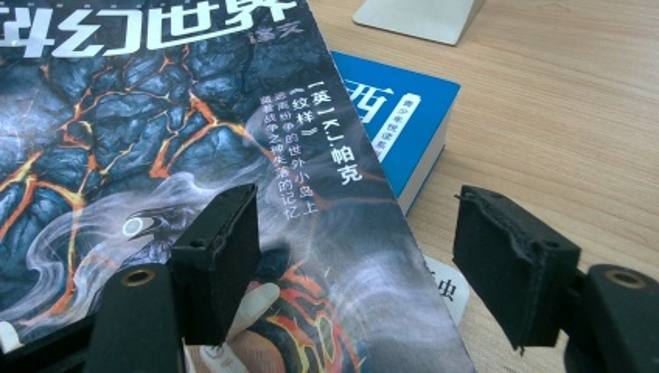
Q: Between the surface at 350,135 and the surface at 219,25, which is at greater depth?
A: the surface at 219,25
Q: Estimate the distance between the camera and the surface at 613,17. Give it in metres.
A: about 0.227 metres
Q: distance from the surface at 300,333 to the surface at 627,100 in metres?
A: about 0.218 metres
